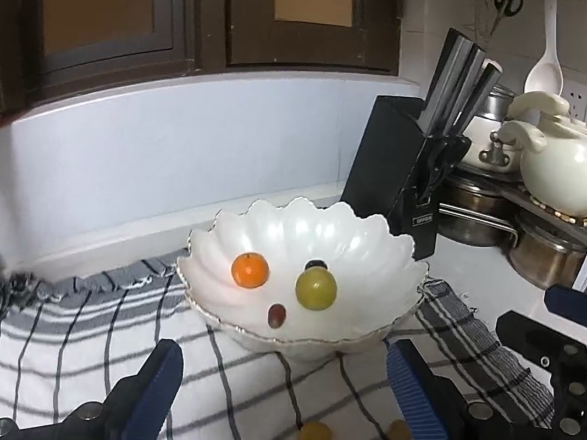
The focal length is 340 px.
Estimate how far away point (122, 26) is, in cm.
41.6
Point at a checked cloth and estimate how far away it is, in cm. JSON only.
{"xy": [40, 349], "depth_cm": 31.7}
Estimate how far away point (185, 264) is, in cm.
36.3
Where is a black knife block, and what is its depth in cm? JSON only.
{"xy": [404, 167], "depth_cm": 40.0}
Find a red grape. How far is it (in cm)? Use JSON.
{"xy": [277, 315], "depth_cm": 35.8}
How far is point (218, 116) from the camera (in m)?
0.44
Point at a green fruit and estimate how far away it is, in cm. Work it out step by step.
Pixel: (315, 288)
Opposite edges: (316, 266), (316, 310)
Apparent span = 310 - 266 = 44 px
Actual span ≈ 4.8 cm
Distance = focal length * actual span / apparent span = 340 * 4.8 / 44 = 37.1 cm
